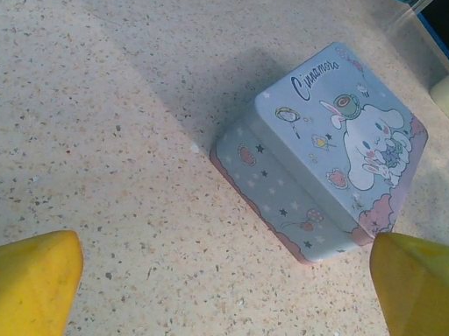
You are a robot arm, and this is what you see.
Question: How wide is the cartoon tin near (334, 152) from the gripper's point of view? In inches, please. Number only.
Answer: 5.0

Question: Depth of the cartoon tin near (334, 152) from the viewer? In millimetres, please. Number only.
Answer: 242

